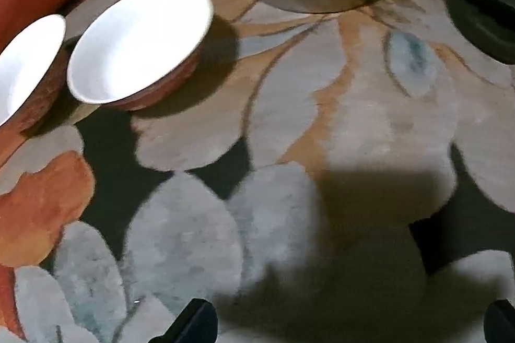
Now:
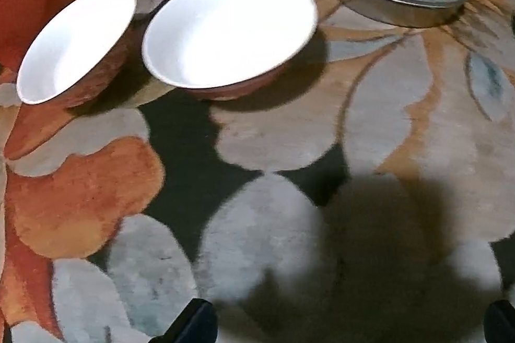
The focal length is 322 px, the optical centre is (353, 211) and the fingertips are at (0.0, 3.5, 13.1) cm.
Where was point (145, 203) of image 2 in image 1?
[81, 211]
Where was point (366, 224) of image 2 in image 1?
[270, 214]
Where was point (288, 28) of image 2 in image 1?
[183, 33]
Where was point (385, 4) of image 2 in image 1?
out of view
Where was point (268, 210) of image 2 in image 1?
[178, 207]
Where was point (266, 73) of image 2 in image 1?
[160, 79]
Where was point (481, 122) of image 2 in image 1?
[399, 99]
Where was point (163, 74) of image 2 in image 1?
[82, 94]
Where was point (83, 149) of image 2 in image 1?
[33, 167]
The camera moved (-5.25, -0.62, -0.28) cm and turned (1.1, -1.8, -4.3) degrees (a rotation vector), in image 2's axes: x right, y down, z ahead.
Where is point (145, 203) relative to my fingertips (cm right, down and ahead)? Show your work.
In image 1: (81, 211)
Lens distortion: too large to triangulate
Depth ≈ 17.3 cm
Right of the camera ≈ -13.2 cm
Down from the camera ≈ -0.5 cm
From the fingertips = (right, down, depth) - fingertips = (-13.2, -0.5, 17.3) - (0.0, 3.5, 13.1) = (-13.2, -4.0, 4.2) cm
Is that point where the fingertips would close? no
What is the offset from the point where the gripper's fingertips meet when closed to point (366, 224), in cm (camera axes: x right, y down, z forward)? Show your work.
In image 1: (270, 214)
Lens distortion: small
Corrected for the turn = (270, 214) rotated by (-1.1, 1.8, 4.3) degrees = (280, 214)
Parallax in x = 280 - 366 = -86 px
Pixels from centre = 280 - 353 = -73 px
Depth = (focal length · move right - pixels from centre · move ahead) / parallax = (322 · (-5.25) - (-73) · (-0.28)) / (-86) = (-1690.5 - 20.44) / (-86) = -1710.94 / (-86) = 19.9 cm
Right of the camera = (x - centre x) · depth / focal length = (366 - 353) · 19.9 / 322 = 0.8 cm
Down from the camera = (y - centre y) · depth / focal length = (224 - 211) · 19.9 / 322 = 0.8 cm
From the fingertips = (right, down, depth) - fingertips = (0.8, 0.8, 19.9) - (0.0, 3.5, 13.1) = (0.8, -2.7, 6.8) cm
Is that point where the fingertips would close? no
